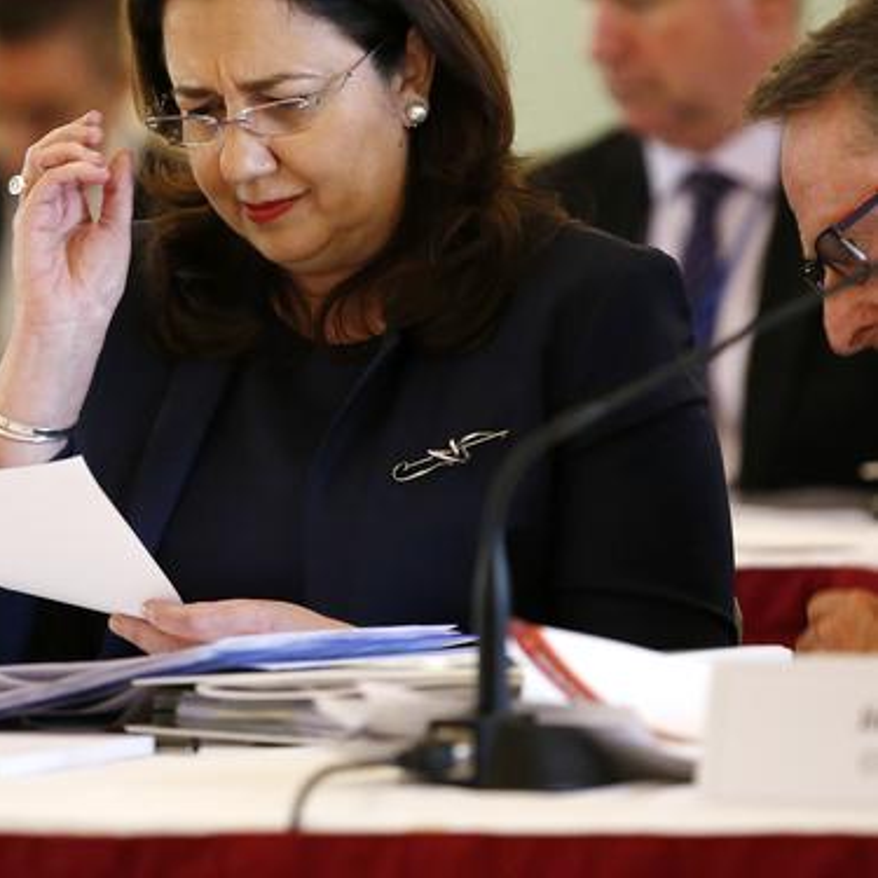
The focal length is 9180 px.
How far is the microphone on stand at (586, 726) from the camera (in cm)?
549.7
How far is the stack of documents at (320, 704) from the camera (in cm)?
571.7
